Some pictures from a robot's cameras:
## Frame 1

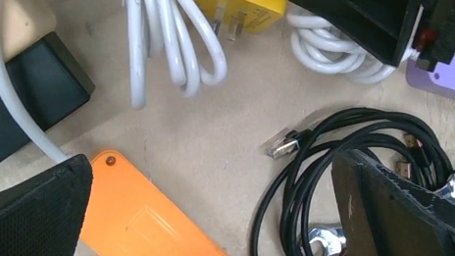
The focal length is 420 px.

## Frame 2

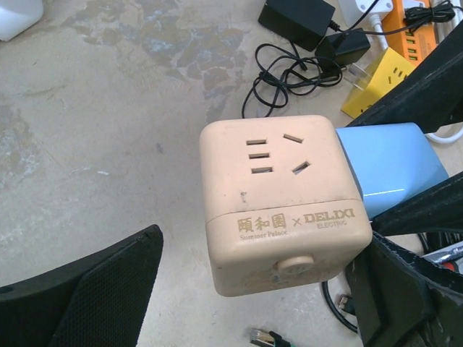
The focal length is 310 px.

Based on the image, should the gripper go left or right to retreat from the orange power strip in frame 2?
Left.
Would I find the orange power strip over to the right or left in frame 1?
Left.
